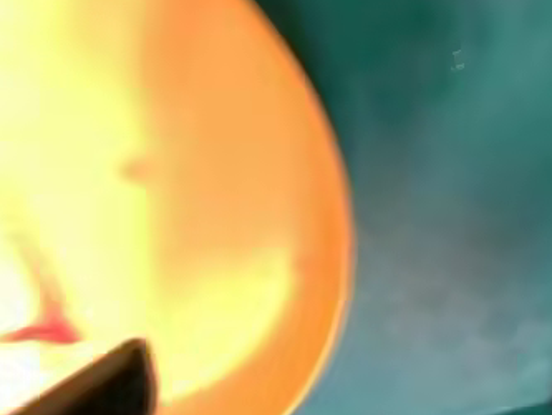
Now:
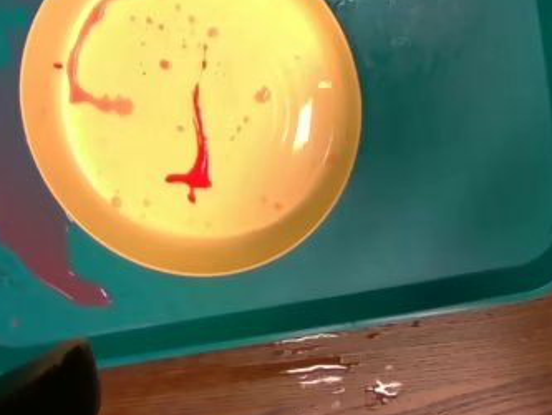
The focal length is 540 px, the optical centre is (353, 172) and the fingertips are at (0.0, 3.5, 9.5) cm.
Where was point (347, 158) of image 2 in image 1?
[333, 260]
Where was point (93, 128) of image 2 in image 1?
out of view
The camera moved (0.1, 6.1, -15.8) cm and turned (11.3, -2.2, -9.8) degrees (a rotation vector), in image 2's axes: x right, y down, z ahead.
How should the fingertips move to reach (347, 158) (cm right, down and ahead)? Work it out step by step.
Same point in image 1: (333, 260)
Lens distortion: small
Without the rotation = (333, 260) rotated by (-11.3, 2.2, 9.8) degrees = (328, 371)
Parallax in y = 371 − 158 = 213 px
Pixels from centre = 371 − 172 = 199 px
Depth = (focal length × move down − pixels from centre × move ahead) ÷ parallax = (540 × 6.1 − 199 × (-15.8)) ÷ 213 = (3294 − (-3144.2)) ÷ 213 = 6438.2 ÷ 213 = 30.2 cm
Right of the camera = (x − centre x) × depth ÷ focal length = (347 − 353) × 30.2 ÷ 540 = -0.3 cm
Down from the camera = (y − centre y) × depth ÷ focal length = (158 − 172) × 30.2 ÷ 540 = -0.8 cm
From the fingertips = (right, down, depth) − fingertips = (-0.3, -0.8, 30.2) − (0.0, 3.5, 9.5) = (-0.3, -4.3, 20.7) cm
Would closing now pinch that exact spot? no
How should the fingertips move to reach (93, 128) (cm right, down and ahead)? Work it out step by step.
Same point in image 1: out of view, so can't triangulate
Depth ≈ 30.9 cm
Right of the camera = (x − centre x) × depth ÷ focal length = (93 − 353) × 30.9 ÷ 540 = -14.9 cm
Down from the camera = (y − centre y) × depth ÷ focal length = (128 − 172) × 30.9 ÷ 540 = -2.5 cm
From the fingertips = (right, down, depth) − fingertips = (-14.9, -2.5, 30.9) − (0.0, 3.5, 9.5) = (-14.9, -6.0, 21.4) cm
Would closing now pinch that exact spot? no
